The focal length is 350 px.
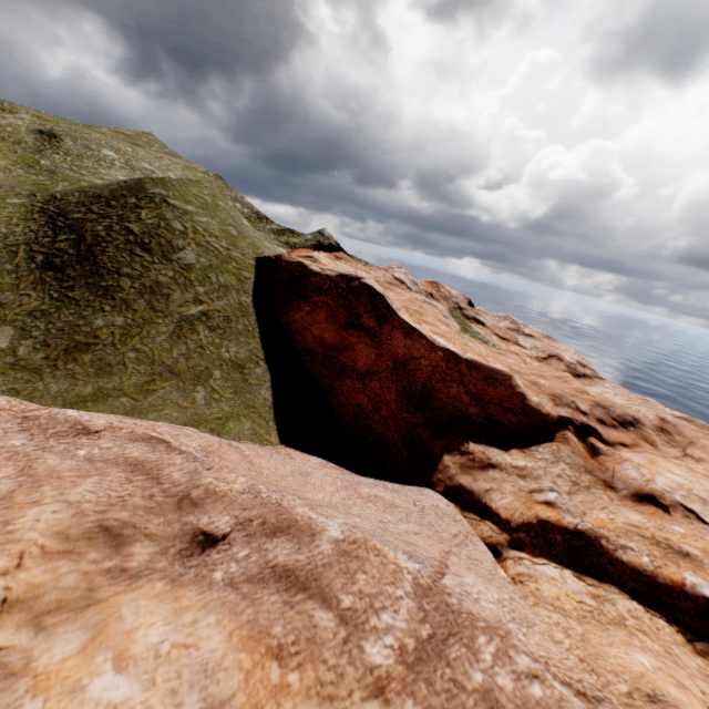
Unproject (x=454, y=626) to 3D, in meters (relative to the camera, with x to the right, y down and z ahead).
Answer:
(2.85, 7.74, 10.09)

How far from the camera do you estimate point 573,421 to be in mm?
25359

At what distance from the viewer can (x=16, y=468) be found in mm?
11852

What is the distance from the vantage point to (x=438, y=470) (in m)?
21.2

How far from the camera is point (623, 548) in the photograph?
56.4ft

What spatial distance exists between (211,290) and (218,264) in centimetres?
280

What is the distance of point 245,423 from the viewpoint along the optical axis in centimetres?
2005

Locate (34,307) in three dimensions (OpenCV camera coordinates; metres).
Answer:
(-17.23, -2.54, 19.11)

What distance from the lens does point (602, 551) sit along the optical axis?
17.3 m

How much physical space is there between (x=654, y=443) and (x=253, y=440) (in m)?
29.7

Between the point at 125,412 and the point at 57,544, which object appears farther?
the point at 125,412

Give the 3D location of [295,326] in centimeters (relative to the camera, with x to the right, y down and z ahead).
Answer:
(-436, -208, 2606)

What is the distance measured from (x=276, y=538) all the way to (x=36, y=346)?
1607 centimetres

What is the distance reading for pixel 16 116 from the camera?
1916 inches

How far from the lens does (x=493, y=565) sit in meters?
15.3

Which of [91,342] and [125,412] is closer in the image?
[125,412]

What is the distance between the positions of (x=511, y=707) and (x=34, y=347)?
2361 cm

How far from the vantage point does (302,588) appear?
10.5m

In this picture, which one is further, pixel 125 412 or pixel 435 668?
pixel 125 412

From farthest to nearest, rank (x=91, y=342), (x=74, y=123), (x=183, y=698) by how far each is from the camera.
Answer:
(x=74, y=123) > (x=91, y=342) > (x=183, y=698)

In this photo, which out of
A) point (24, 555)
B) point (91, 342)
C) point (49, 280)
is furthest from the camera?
point (49, 280)

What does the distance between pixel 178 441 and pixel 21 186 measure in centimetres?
3225

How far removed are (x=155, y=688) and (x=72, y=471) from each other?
24.7ft
